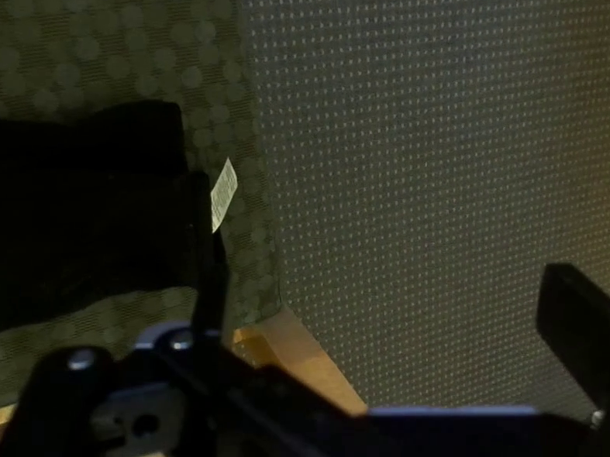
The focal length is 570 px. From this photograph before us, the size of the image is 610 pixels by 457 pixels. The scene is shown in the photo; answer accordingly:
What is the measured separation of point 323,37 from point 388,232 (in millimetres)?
466

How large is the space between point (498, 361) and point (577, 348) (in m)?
1.592

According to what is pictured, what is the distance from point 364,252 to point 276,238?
2.930 ft

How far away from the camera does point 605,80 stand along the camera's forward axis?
1469 mm

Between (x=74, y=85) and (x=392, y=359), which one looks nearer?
(x=74, y=85)

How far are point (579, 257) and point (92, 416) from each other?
1736 millimetres

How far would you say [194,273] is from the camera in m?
0.336

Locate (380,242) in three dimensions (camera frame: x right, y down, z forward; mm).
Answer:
(174, 31, 1328)

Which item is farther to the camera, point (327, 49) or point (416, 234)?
point (416, 234)

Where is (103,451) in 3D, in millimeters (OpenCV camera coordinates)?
(-39, 44, 110)

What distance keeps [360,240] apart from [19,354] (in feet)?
3.227

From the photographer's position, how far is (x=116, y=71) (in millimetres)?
349

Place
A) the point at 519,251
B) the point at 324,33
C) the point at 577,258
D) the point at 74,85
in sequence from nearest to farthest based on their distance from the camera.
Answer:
1. the point at 74,85
2. the point at 324,33
3. the point at 519,251
4. the point at 577,258

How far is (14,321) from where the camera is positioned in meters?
0.319

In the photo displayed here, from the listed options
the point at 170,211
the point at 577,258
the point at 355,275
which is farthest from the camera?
the point at 577,258

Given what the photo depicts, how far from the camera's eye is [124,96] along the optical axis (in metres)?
0.355

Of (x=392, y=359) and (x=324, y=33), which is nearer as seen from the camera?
(x=324, y=33)

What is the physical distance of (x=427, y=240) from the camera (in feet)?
4.538

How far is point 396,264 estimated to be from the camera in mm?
1368

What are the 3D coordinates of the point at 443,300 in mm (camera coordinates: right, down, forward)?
(353, 183, 1465)

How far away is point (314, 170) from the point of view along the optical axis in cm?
119.8

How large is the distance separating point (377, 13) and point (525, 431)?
3.803 ft

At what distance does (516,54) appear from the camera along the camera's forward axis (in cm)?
132.7
